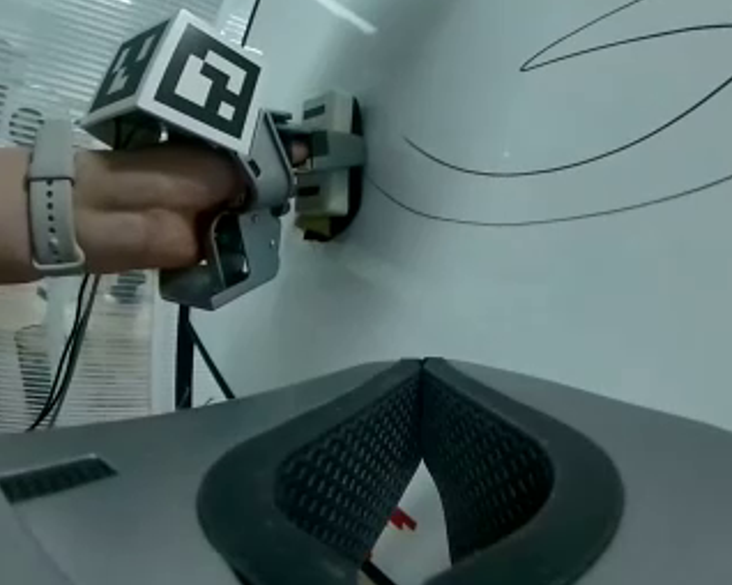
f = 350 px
The spot at x=479, y=70 is at a depth of 8 in.
The estimated depth of the spot at x=440, y=169 from the camera is 9 in.
Measured from the camera, the spot at x=291, y=342 sits behind the spot at x=362, y=24 by 5 in.
From the look of it, the spot at x=132, y=56 is 6 in from the camera.
Going straight from the spot at x=362, y=24 to the spot at x=173, y=256 covers 12 in.
